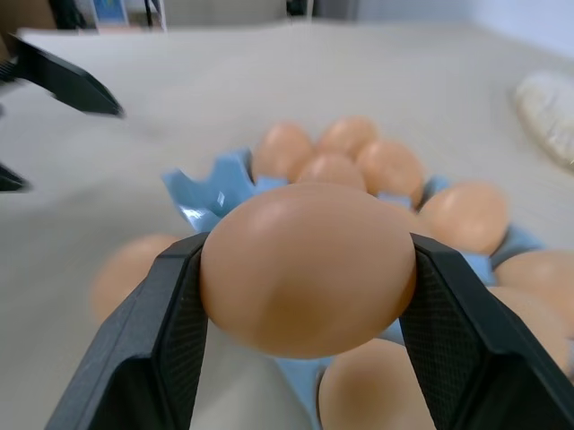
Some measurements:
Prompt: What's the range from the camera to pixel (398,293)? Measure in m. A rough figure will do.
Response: 0.08 m

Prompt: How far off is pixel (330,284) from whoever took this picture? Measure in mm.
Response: 72 mm

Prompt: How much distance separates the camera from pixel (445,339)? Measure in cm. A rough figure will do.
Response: 7 cm

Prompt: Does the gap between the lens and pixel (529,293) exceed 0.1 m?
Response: yes

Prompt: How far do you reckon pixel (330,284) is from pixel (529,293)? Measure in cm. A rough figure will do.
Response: 12 cm

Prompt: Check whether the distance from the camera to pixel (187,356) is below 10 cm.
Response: yes

